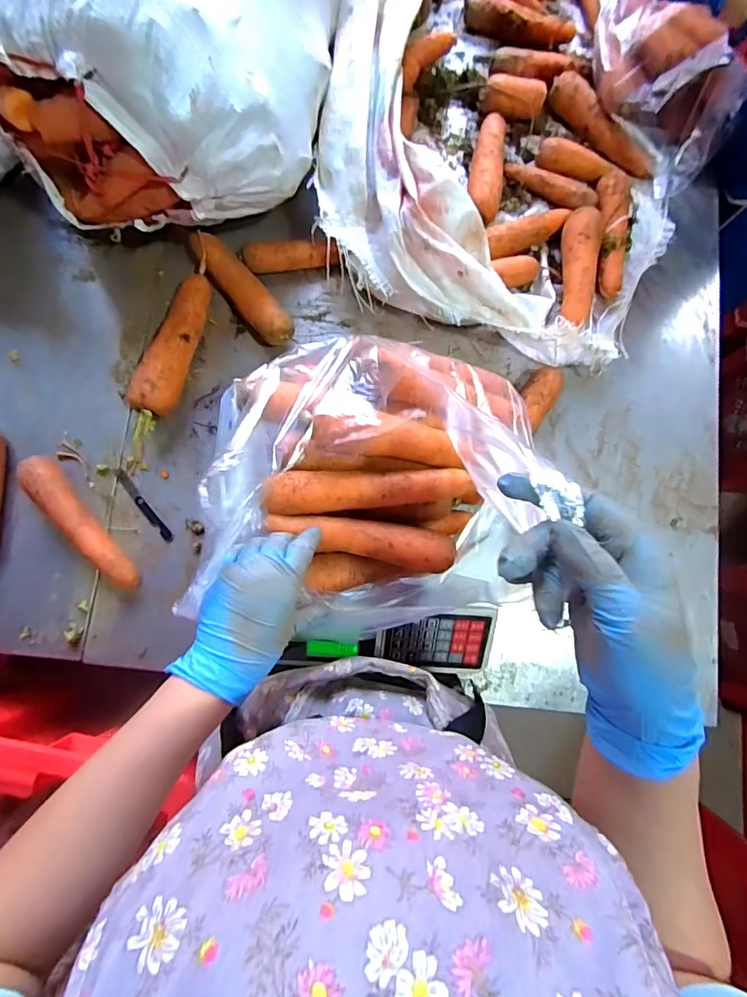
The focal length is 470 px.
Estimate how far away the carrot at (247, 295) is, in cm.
62.2
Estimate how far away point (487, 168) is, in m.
0.646
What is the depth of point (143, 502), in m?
0.595
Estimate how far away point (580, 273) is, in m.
0.612
